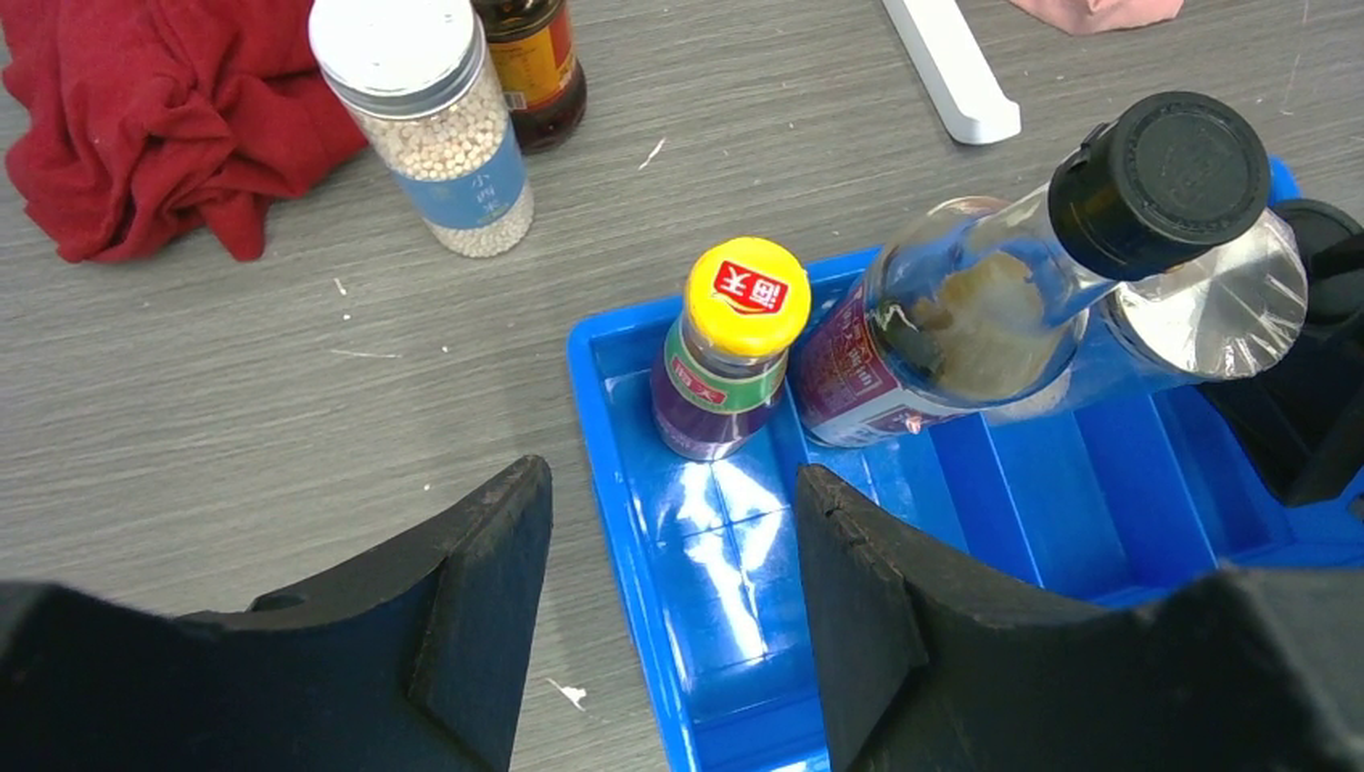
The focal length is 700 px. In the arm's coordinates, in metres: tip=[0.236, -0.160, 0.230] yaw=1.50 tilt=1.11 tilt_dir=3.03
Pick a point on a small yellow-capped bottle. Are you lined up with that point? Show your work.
Small yellow-capped bottle: at (718, 373)
Going straight down, the gripper lands at: (644, 522)
Gap right in the picture ~ 0.018 m
Gap up in the picture ~ 0.034 m
Picture right, in the arm's axes = (cos(yaw), sin(yaw)) = (cos(1.50), sin(1.50)) = (0.071, 0.997)
Picture up, in the arm's axes = (-sin(yaw), cos(yaw)) = (-0.997, 0.071)
Move = gap right * picture right + gap up * picture up = 0.018 * (0.071, 0.997) + 0.034 * (-0.997, 0.071) = (-0.033, 0.020) m
New position = tip + move = (0.236, -0.160) + (-0.033, 0.020) = (0.203, -0.140) m
Length of the move = sqrt((-0.033)**2 + 0.020**2) = 0.039 m
Lined up (within 0.02 m)? 0.039 >= 0.02, so no
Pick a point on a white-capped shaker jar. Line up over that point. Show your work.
White-capped shaker jar: at (399, 49)
Going straight down, the gripper lands at: (644, 522)
Gap right in the picture ~ -0.089 m
Gap up in the picture ~ 0.153 m
Picture right, in the arm's axes = (cos(yaw), sin(yaw)) = (cos(1.50), sin(1.50)) = (0.071, 0.997)
Picture up, in the arm's axes = (-sin(yaw), cos(yaw)) = (-0.997, 0.071)
Move = gap right * picture right + gap up * picture up = -0.089 * (0.071, 0.997) + 0.153 * (-0.997, 0.071) = (-0.159, -0.078) m
New position = tip + move = (0.236, -0.160) + (-0.159, -0.078) = (0.077, -0.238) m
Length of the move = sqrt((-0.159)**2 + (-0.078)**2) = 0.177 m
Lined up before the move (within 0.02 m)? 0.177 >= 0.02, so no
